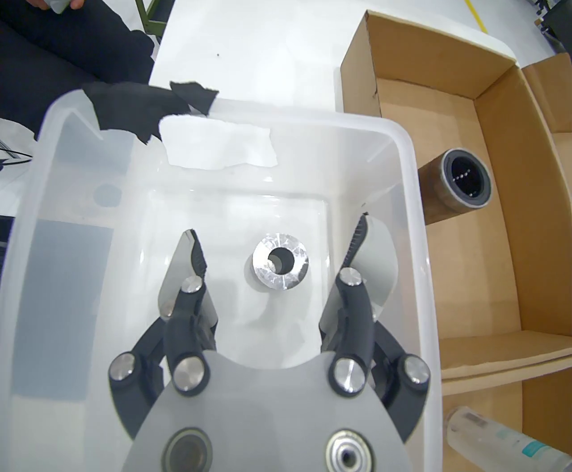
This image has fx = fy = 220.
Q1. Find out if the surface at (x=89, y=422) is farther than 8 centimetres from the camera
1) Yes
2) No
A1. 1

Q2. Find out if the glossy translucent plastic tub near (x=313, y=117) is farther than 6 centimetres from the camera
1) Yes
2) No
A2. 1

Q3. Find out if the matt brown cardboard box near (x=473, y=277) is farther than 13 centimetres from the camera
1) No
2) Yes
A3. 2

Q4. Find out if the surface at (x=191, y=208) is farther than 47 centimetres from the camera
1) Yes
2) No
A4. 2

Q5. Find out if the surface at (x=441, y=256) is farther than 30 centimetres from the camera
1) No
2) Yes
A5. 1

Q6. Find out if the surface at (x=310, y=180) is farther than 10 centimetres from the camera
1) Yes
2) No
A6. 1

